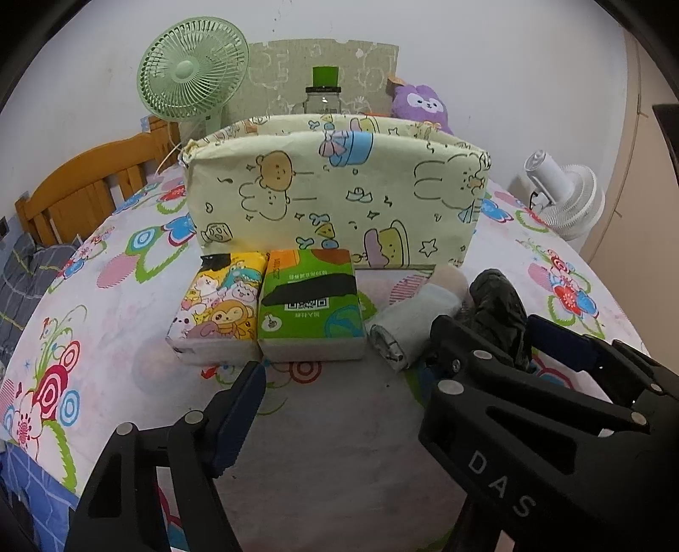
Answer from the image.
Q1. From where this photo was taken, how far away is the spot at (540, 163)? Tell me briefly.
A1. Depth: 19.1 inches.

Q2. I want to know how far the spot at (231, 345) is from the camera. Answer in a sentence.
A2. It's about 4.7 inches away.

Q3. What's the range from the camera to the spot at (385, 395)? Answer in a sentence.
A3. Its depth is about 4.9 inches.

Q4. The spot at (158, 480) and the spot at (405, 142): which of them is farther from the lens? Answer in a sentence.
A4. It would be the spot at (405, 142).

